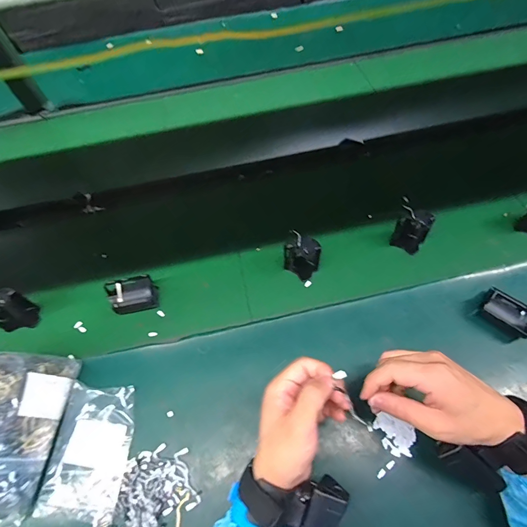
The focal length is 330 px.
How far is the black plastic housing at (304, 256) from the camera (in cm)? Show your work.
Opposite edges: (303, 235), (303, 283)
Actual span: about 7.5 cm
Apparent span = 283 - 235 = 48 px
Depth = focal length * actual span / apparent span = 330 * 7.5 / 48 = 51.6 cm
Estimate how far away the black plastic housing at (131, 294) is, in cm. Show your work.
Opposite edges: (108, 299), (158, 289)
Actual span: about 8.0 cm
Apparent span = sqrt((158 - 108)^2 + (299 - 289)^2) = 51 px
Depth = focal length * actual span / apparent span = 330 * 8.0 / 51 = 51.8 cm
